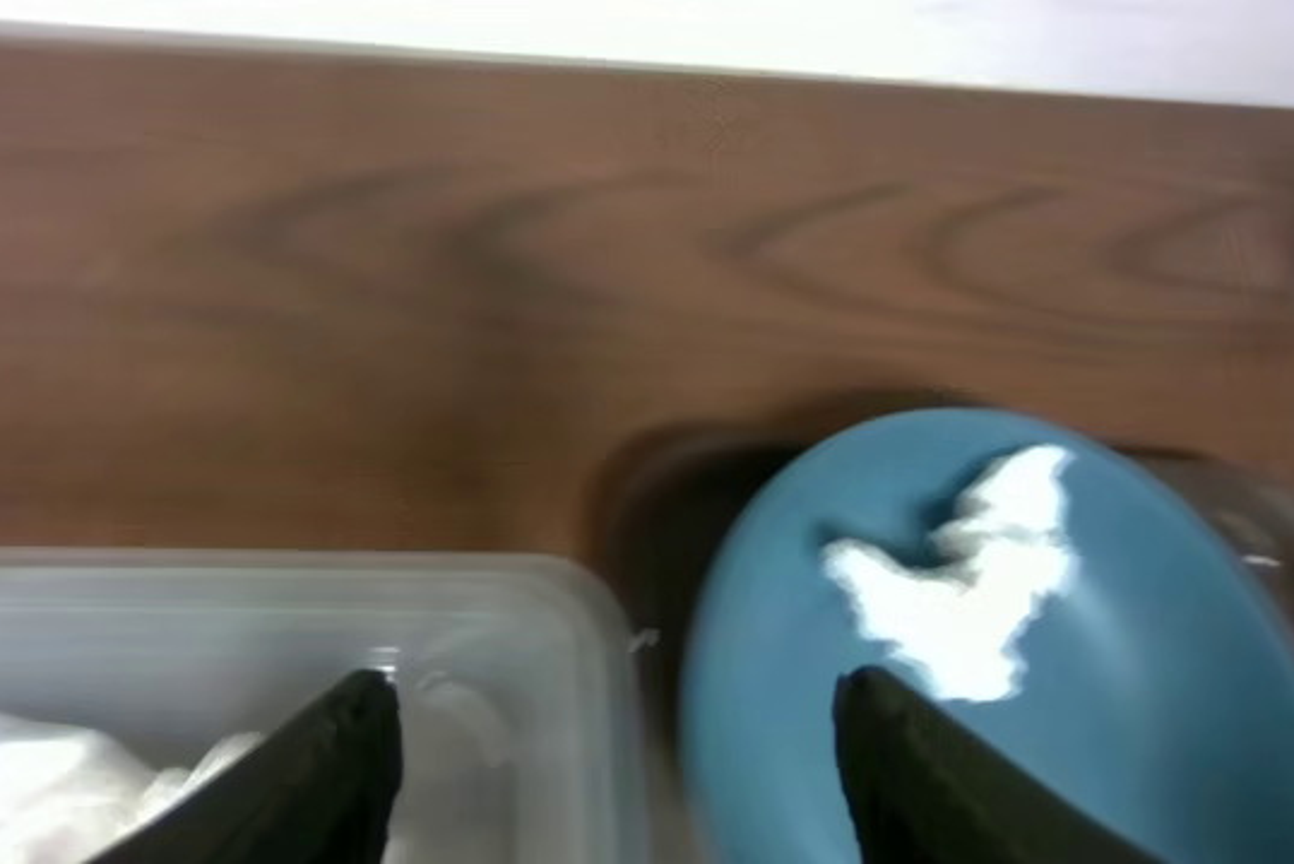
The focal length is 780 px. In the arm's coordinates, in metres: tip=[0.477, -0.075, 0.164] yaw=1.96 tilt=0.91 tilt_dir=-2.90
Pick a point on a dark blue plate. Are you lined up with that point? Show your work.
Dark blue plate: at (1165, 720)
Where the gripper would land if lowered vertically: (509, 763)
Error right in the picture: about 0.213 m
Error up in the picture: about 0.014 m
Picture right, in the arm's axes = (cos(yaw), sin(yaw)) = (cos(1.96), sin(1.96)) = (-0.379, 0.925)
Picture up, in the arm's axes = (-sin(yaw), cos(yaw)) = (-0.925, -0.379)
Move = error right * picture right + error up * picture up = 0.213 * (-0.379, 0.925) + 0.014 * (-0.925, -0.379) = (-0.094, 0.192) m
New position = tip + move = (0.477, -0.075) + (-0.094, 0.192) = (0.383, 0.117) m
Length of the move = sqrt((-0.094)^2 + 0.192^2) = 0.214 m
Lined up (within 0.02 m)? 0.214 >= 0.02, so no
